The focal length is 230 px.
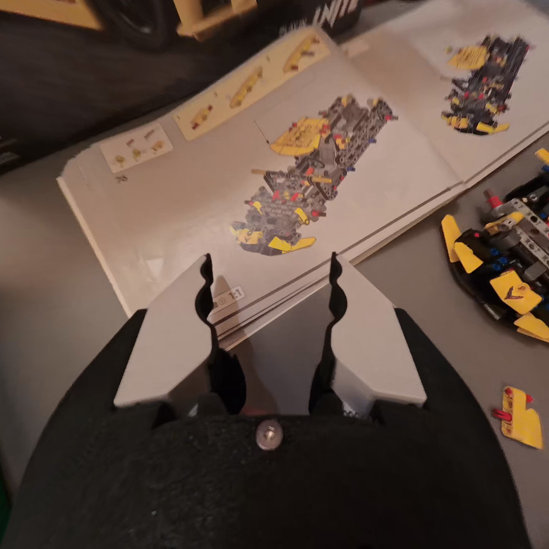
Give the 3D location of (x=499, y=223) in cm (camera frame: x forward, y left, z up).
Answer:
(17.4, -17.0, 3.9)

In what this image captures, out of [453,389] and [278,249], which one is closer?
[453,389]

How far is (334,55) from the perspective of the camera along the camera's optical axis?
197mm

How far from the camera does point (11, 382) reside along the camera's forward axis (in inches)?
5.87

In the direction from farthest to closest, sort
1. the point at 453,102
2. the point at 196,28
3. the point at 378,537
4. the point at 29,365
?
the point at 453,102 → the point at 196,28 → the point at 29,365 → the point at 378,537

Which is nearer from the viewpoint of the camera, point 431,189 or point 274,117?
point 431,189

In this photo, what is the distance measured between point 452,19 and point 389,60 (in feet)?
0.34

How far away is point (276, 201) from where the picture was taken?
18.5 centimetres

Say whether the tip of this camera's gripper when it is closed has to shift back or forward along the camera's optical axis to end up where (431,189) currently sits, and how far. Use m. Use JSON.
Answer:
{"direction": "forward", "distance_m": 0.023}

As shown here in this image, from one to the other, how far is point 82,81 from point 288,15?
0.18 meters

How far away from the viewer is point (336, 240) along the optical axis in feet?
0.58

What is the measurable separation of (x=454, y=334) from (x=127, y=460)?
0.20 m

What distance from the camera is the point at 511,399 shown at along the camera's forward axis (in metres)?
0.15

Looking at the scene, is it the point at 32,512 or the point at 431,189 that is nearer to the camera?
the point at 32,512

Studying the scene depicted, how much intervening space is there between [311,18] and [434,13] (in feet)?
0.52

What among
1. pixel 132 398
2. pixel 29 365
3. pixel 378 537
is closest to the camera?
pixel 378 537

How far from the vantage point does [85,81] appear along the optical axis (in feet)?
0.54

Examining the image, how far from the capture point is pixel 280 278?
0.17 m

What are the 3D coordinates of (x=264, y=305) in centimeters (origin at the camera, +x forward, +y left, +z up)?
(16.6, 0.8, -2.3)

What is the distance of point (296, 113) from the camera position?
0.639 feet

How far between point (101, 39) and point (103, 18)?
11mm

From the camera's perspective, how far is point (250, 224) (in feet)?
0.59

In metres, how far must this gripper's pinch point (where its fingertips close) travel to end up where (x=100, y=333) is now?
0.13

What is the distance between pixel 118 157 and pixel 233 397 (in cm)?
21.0

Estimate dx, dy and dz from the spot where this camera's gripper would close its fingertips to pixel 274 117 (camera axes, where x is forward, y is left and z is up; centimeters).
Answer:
(4.3, 0.0, 11.9)

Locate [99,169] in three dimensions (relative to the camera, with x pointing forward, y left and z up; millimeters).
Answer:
(188, 143, 85)

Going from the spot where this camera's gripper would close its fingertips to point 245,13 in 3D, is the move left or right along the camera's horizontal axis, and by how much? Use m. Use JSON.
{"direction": "left", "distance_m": 0.023}
